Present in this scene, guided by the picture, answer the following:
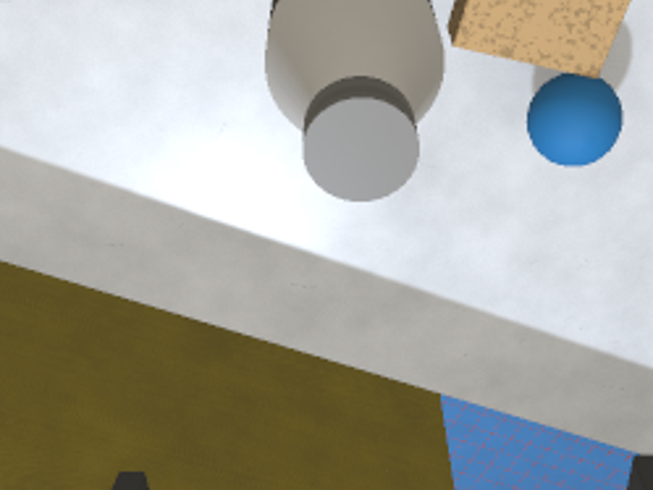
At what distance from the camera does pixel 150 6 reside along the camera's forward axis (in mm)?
376

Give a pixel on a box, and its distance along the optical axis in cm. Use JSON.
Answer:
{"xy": [536, 11], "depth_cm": 35.0}

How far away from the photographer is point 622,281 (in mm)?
462

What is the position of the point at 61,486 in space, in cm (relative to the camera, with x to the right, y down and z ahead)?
(-21.7, 19.8, 70.0)

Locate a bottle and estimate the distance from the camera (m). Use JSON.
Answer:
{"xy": [352, 40], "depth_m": 0.231}

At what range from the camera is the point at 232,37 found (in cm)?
38.3

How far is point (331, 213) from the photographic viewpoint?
436 mm

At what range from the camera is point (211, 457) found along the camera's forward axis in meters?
0.783

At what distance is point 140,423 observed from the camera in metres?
0.783

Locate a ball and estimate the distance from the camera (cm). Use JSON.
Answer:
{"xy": [575, 119], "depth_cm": 36.1}

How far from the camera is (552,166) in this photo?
420 millimetres

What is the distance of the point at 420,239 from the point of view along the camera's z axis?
0.446 metres
